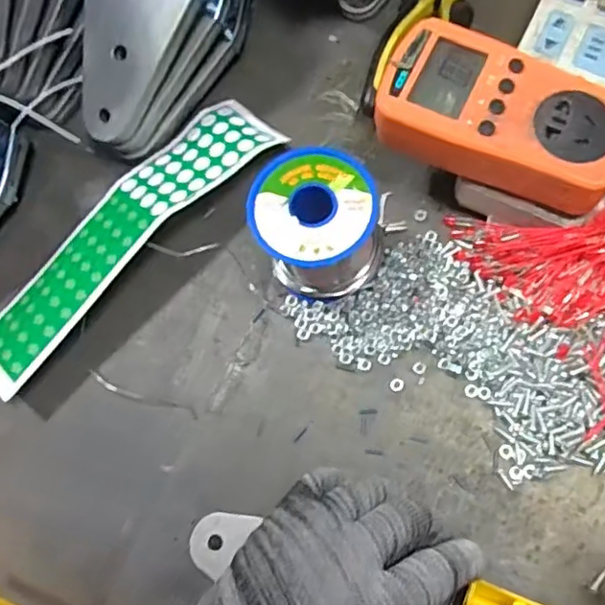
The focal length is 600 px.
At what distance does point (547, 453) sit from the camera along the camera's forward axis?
0.303 metres

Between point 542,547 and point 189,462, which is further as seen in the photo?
point 189,462

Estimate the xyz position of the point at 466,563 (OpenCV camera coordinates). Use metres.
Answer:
(0.072, 0.115, 0.249)

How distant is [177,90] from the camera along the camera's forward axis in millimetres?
398

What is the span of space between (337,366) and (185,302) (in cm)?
10.1

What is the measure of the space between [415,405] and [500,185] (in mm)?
128

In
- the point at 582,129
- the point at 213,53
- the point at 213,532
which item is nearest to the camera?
the point at 582,129

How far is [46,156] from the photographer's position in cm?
43.8

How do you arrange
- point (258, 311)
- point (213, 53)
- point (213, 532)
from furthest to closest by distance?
1. point (213, 53)
2. point (258, 311)
3. point (213, 532)

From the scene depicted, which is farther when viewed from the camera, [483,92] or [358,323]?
[358,323]

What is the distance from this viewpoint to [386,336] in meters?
0.340

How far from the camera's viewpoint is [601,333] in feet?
1.022

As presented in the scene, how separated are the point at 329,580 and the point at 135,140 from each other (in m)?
0.290

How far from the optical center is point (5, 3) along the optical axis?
1.211ft

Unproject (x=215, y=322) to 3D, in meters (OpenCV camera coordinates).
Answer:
(-0.048, 0.013, 0.367)

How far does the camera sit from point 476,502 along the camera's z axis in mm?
307

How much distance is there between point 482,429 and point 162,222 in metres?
0.216

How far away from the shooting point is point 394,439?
326mm

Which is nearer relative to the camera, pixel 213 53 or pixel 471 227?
pixel 471 227

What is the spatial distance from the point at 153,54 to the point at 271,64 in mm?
86

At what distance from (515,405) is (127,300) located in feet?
0.783

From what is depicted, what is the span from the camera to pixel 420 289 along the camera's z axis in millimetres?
341

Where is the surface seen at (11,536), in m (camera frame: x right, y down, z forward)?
(-0.156, 0.130, 0.354)
